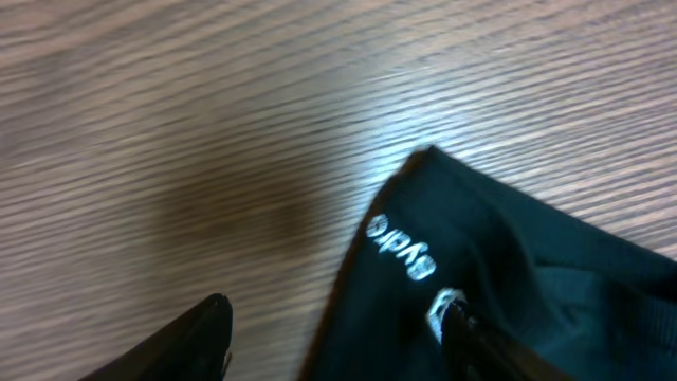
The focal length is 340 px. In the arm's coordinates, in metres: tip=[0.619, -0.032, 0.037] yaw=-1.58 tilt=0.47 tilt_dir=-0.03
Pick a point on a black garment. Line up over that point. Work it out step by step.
Black garment: pixel (569, 287)
Going straight down, the gripper lands at: (335, 279)
Error right in the picture ≈ 0.089 m
Error up in the picture ≈ -0.001 m
Picture right, in the arm's axes = (cos(yaw), sin(yaw)) = (cos(-1.58), sin(-1.58)) = (-0.009, -1.000)
Picture up, in the arm's axes = (-sin(yaw), cos(yaw)) = (1.000, -0.009)
Move = error right * picture right + error up * picture up = 0.089 * (-0.009, -1.000) + (-0.001) * (1.000, -0.009) = (-0.002, -0.089) m
Target = tip + move = (0.619, -0.032) + (-0.002, -0.089) = (0.617, -0.121) m
Length of the move = sqrt((-0.002)^2 + (-0.089)^2) = 0.089 m
Lined up to begin with (within 0.02 m)? 0.089 >= 0.02, so no
